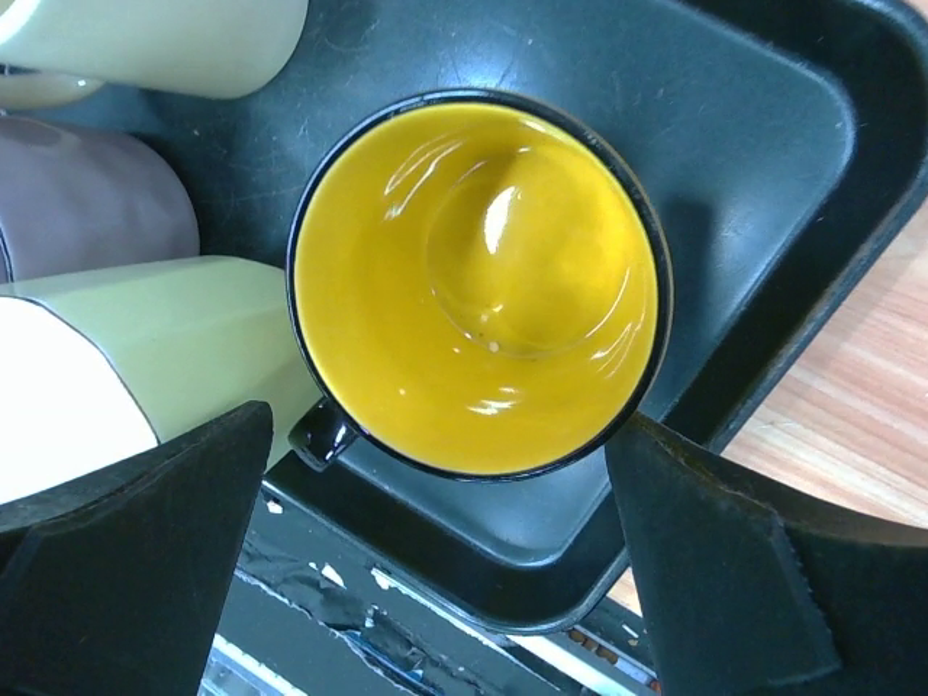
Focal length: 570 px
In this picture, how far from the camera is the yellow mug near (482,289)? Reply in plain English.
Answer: The distance from the camera to the yellow mug near (482,289) is 6.9 inches.
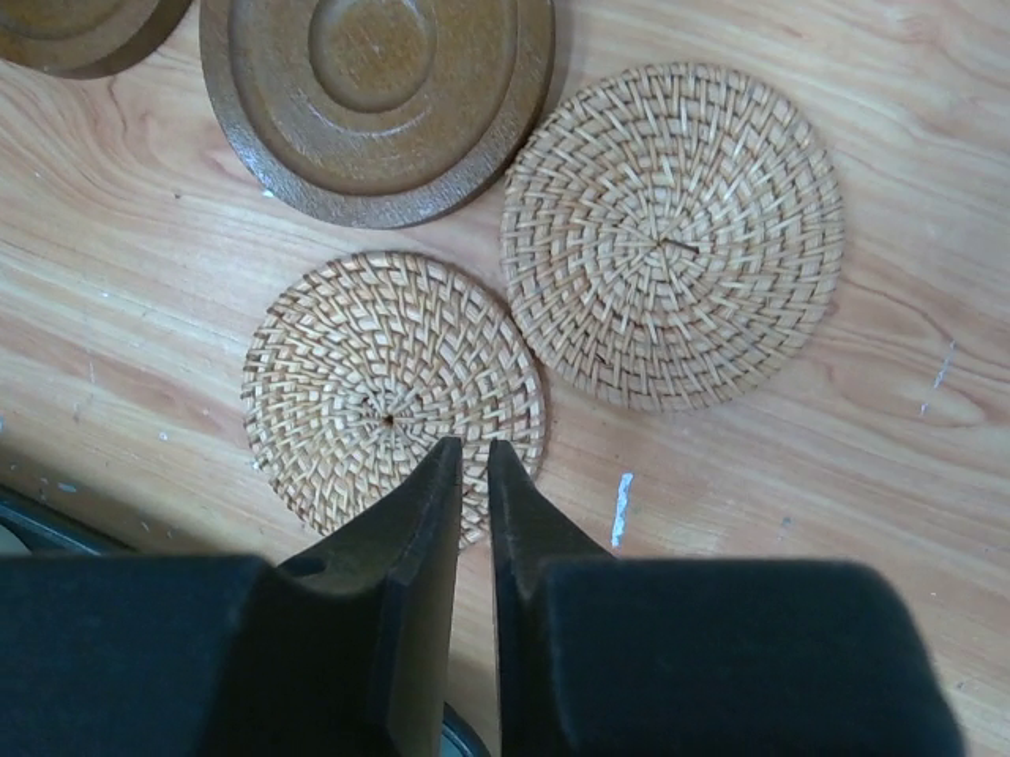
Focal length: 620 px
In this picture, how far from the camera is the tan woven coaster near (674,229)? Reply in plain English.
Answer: The distance from the camera to the tan woven coaster near (674,229) is 7.0 inches.
